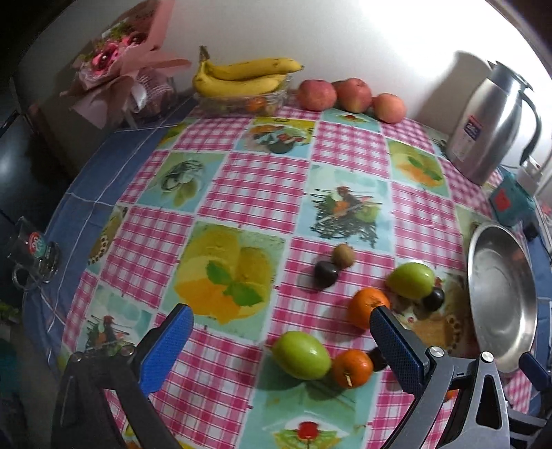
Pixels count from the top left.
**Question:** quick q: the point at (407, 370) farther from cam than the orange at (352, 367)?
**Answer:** No

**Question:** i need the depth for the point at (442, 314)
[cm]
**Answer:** 18.2 centimetres

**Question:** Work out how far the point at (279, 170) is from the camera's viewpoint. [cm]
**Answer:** 27.8 centimetres

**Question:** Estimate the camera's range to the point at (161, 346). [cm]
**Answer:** 7.1 centimetres

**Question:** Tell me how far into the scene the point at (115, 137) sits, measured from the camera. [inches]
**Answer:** 15.0 inches

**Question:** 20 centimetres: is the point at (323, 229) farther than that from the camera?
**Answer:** Yes

